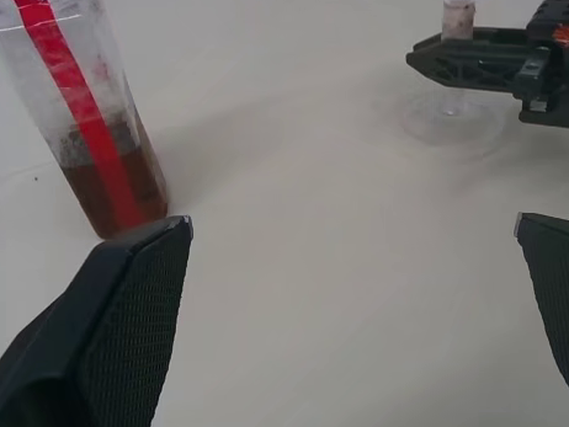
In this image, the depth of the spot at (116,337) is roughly 0.068 meters.
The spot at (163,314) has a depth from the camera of 0.086 meters.
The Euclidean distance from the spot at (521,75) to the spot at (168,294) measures 0.214 meters.
